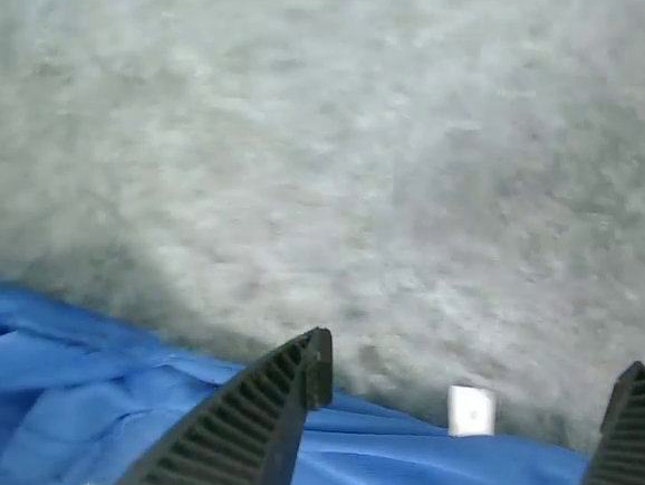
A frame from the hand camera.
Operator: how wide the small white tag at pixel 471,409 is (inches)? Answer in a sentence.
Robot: For the small white tag at pixel 471,409, the width is 0.7 inches.
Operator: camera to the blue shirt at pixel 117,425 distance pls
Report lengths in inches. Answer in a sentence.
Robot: The blue shirt at pixel 117,425 sits 6.8 inches from the camera.
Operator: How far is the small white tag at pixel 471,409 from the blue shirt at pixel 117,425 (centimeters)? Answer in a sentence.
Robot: In the real scene, the small white tag at pixel 471,409 and the blue shirt at pixel 117,425 are separated by 12.5 centimeters, point to point.
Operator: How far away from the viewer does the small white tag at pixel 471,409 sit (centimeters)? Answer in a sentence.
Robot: The small white tag at pixel 471,409 sits 18.6 centimeters from the camera.
